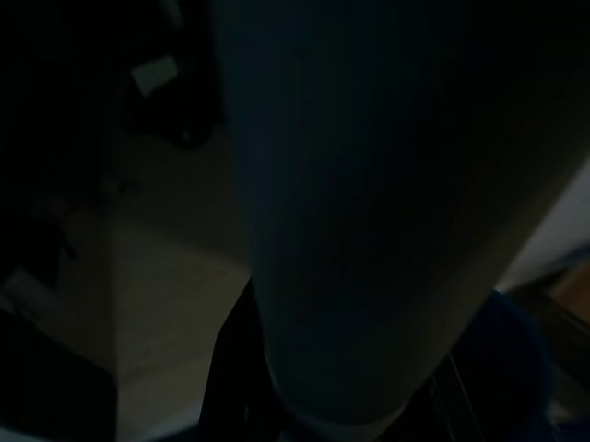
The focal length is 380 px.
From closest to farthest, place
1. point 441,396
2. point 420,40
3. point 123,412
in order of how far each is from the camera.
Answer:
1. point 420,40
2. point 441,396
3. point 123,412

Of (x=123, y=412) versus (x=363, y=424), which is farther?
(x=123, y=412)

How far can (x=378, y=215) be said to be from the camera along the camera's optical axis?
1.90 inches

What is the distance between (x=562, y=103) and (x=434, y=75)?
1.4 cm

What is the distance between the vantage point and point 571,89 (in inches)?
1.61

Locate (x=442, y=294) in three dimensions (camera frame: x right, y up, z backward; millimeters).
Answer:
(20, -10, -51)

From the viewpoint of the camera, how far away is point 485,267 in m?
0.05

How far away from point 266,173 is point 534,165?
33 mm

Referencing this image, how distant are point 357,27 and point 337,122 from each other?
1.1cm

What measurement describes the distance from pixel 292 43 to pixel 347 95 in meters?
0.01

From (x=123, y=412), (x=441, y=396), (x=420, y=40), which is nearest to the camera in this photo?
(x=420, y=40)

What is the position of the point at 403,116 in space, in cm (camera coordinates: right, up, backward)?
(1.2, 1.2, -4.4)

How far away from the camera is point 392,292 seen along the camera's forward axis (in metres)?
0.05

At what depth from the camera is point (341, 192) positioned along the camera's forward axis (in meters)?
0.05

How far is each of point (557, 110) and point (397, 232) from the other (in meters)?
0.02

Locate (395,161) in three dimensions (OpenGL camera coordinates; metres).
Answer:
(0.012, 0.007, -0.045)

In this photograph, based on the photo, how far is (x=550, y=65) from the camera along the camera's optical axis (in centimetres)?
4.0

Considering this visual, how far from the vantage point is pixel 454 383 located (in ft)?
0.21

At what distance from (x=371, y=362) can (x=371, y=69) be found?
0.04 meters

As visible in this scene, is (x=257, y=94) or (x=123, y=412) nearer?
(x=257, y=94)

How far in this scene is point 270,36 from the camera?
0.07 meters

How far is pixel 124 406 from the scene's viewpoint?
0.83m
